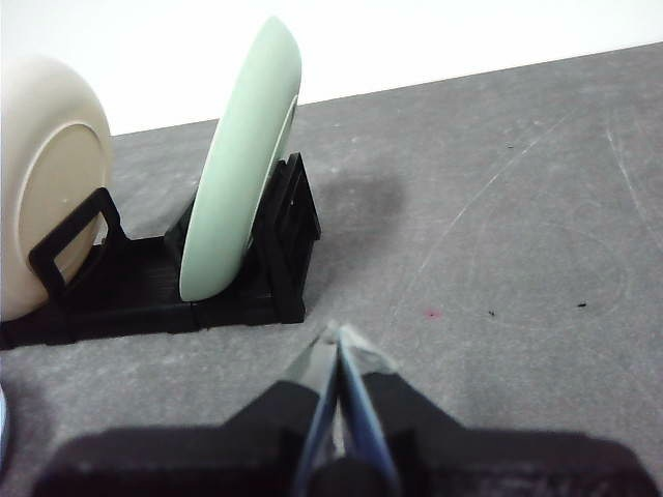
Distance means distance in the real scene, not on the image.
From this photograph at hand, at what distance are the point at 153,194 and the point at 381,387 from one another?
0.547 meters

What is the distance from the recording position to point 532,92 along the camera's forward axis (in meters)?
0.600

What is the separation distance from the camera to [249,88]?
23.8 cm

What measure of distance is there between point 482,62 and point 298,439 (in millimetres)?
740

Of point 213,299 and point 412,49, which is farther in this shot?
point 412,49

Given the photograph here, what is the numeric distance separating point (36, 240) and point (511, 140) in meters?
0.444

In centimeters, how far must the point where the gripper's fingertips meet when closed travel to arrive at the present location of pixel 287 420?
5.4

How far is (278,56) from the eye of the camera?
0.860 ft

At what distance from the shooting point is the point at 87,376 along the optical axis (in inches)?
12.73

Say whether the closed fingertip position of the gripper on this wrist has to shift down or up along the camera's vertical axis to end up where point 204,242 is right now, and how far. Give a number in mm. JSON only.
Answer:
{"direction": "up", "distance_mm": 28}

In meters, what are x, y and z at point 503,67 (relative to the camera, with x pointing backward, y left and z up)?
(-0.707, -0.247, 0.271)

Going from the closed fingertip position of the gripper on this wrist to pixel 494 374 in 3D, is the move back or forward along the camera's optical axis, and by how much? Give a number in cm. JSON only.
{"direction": "forward", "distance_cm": 12.5}

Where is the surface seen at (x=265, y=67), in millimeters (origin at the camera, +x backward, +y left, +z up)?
(-247, 39, 95)

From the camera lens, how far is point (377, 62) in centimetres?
72.3

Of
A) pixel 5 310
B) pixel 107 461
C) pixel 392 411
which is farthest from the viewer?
pixel 5 310

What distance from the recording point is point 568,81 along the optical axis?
60.7 cm

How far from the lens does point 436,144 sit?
1.743 feet

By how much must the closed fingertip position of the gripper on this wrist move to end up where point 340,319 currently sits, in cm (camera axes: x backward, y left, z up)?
(-18.8, 0.0, -2.4)

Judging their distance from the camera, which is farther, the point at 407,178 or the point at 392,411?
the point at 407,178

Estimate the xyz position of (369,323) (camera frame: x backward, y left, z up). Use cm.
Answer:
(-31.2, -2.0, -5.1)

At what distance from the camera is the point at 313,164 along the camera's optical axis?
554 mm

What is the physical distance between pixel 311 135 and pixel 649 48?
48.8 cm

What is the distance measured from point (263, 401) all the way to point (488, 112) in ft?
1.846

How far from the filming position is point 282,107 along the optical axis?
0.265 m

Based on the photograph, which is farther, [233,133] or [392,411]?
[233,133]

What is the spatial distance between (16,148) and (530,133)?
46.3cm

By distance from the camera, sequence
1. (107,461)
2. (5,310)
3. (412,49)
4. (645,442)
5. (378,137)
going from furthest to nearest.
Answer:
1. (412,49)
2. (378,137)
3. (5,310)
4. (645,442)
5. (107,461)
